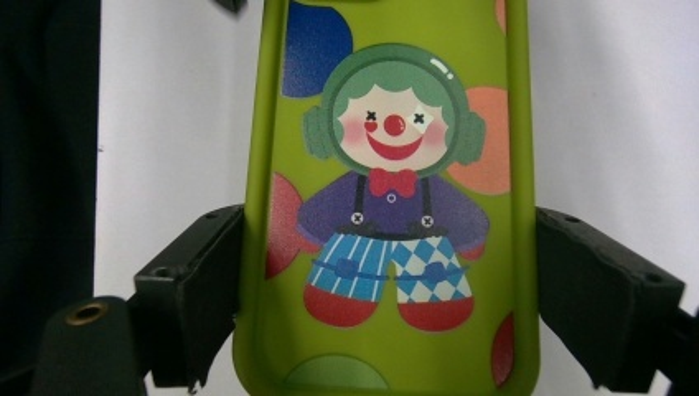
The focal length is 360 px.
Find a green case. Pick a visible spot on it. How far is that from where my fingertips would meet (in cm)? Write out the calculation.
Where the fingertips would meet: at (377, 225), depth ~ 11.2 cm
Green case: at (389, 269), depth ~ 7.9 cm
Ahead = object depth - fingertip depth = 7.9 - 11.2 = -3.3 cm
Right of the fingertips ~ 0.0 cm
Down from the fingertips ~ 0.7 cm
Straight-line distance = sqrt(ahead**2 + right**2 + down**2) = sqrt((-3.3)**2 + 0.0**2 + 0.7**2) = 3.4 cm
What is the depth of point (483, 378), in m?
0.077
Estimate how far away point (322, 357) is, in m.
0.078
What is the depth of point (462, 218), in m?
0.081
